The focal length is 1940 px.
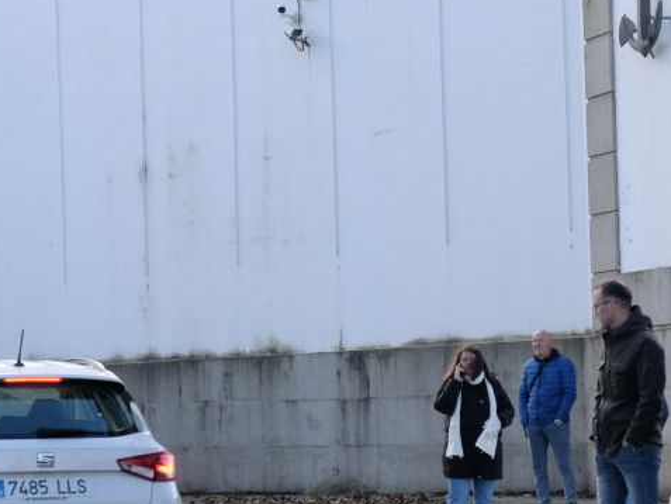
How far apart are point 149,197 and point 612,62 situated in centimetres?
893

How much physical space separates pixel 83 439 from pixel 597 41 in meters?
12.0

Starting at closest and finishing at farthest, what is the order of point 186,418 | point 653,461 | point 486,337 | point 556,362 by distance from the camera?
point 653,461 < point 556,362 < point 486,337 < point 186,418

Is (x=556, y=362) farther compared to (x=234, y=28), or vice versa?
(x=234, y=28)

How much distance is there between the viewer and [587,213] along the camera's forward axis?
21569 millimetres

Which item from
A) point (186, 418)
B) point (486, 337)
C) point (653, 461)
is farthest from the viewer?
point (186, 418)

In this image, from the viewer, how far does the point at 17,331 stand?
29.9 metres

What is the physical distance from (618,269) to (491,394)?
5.39 m

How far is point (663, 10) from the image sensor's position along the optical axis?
2027 cm

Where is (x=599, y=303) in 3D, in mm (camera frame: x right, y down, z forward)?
(1449, 281, 10635)

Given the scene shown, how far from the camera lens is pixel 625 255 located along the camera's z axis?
20845 mm

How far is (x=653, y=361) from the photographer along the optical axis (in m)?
10.5

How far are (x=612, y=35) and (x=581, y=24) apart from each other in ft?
2.23

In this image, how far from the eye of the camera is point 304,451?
25.1m

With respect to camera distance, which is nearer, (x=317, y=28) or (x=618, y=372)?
(x=618, y=372)

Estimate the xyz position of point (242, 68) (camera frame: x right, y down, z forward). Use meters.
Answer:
(-1.26, -2.48, 26.32)

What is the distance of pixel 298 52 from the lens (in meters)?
25.4

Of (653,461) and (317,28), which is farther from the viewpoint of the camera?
(317,28)

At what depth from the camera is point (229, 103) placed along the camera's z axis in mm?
26466

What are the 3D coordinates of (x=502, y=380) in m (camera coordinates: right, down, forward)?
(1.94, 1.49, 22.53)

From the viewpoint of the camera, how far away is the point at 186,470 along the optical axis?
2709cm

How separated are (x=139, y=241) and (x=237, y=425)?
3.40 m

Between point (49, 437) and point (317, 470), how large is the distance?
14.5 metres
